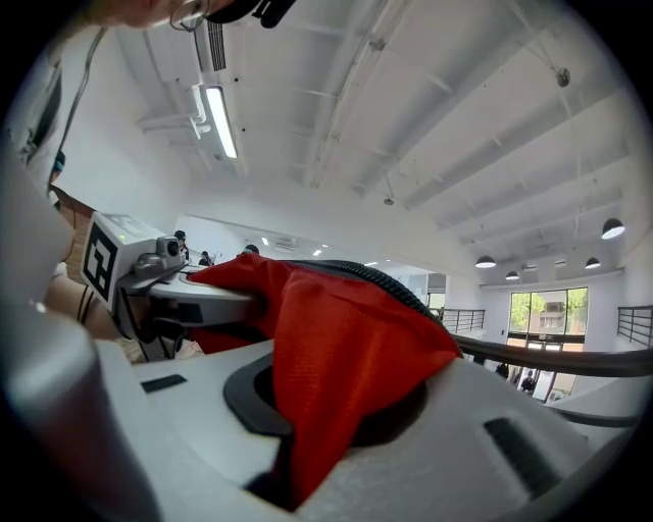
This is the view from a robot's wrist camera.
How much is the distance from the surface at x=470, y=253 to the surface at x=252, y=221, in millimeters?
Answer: About 7528 mm.
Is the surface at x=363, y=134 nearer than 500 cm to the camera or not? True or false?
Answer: True.
